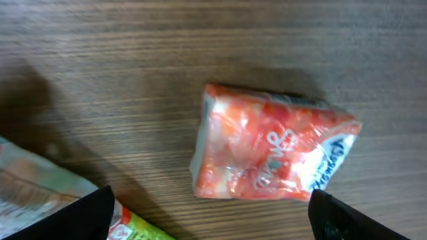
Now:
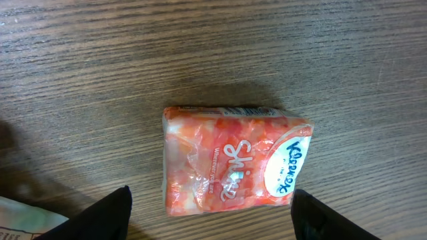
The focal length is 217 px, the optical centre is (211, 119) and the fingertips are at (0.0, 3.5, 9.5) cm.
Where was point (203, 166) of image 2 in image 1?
[243, 151]
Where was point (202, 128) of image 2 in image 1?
[249, 110]
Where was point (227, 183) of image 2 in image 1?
[263, 171]
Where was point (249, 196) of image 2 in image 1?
[282, 188]
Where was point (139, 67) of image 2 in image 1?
[188, 37]
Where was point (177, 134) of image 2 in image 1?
[222, 113]
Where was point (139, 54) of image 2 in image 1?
[189, 23]
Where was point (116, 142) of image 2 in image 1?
[150, 114]
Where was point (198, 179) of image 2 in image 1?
[235, 163]
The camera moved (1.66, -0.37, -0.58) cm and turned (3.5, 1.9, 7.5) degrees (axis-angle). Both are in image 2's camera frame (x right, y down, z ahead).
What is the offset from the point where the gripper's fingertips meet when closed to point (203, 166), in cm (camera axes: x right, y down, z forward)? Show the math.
In image 1: (243, 151)
Lens distortion: small
Corrected for the turn = (243, 151) rotated by (-3.5, -1.9, -7.5) degrees = (241, 160)
Disparity in x = 241 - 203 = 38 px
Pixels from centre = 241 - 211 = 30 px
Depth = (focal length · move right - pixels from centre · move ahead) / disparity = (217 · 1.66 - 30 · (-0.58)) / 38 = (360.22 - (-17.4)) / 38 = 377.62 / 38 = 9.9 cm
Right of the camera = (x - centre x) · depth / focal length = (203 - 211) · 9.9 / 217 = -0.4 cm
Down from the camera = (y - centre y) · depth / focal length = (166 - 119) · 9.9 / 217 = 2.1 cm
From the fingertips = (right, down, depth) - fingertips = (-0.4, 2.1, 9.9) - (0.0, 3.5, 9.5) = (-0.4, -1.4, 0.4) cm
Would the fingertips close on that exact spot? maybe
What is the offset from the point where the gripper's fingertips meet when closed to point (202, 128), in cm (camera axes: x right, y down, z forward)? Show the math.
In image 1: (249, 110)
Lens distortion: small
Corrected for the turn = (249, 110) rotated by (-3.5, -1.9, -7.5) degrees = (241, 119)
Disparity in x = 241 - 202 = 39 px
Pixels from centre = 241 - 211 = 30 px
Depth = (focal length · move right - pixels from centre · move ahead) / disparity = (217 · 1.66 - 30 · (-0.58)) / 39 = (360.22 - (-17.4)) / 39 = 377.62 / 39 = 9.7 cm
Right of the camera = (x - centre x) · depth / focal length = (202 - 211) · 9.7 / 217 = -0.4 cm
Down from the camera = (y - centre y) · depth / focal length = (128 - 119) · 9.7 / 217 = 0.4 cm
From the fingertips = (right, down, depth) - fingertips = (-0.4, 0.4, 9.7) - (0.0, 3.5, 9.5) = (-0.4, -3.1, 0.2) cm
Would the fingertips close on that exact spot? no
